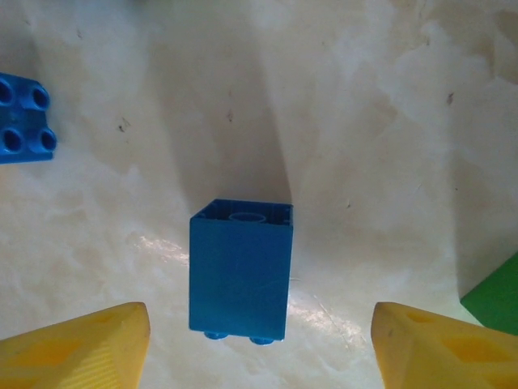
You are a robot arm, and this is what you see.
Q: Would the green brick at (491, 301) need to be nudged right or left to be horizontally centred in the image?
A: left
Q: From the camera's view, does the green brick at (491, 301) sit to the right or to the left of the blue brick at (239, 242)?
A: right
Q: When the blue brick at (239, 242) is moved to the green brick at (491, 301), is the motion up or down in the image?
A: down
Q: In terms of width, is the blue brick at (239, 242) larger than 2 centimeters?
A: yes
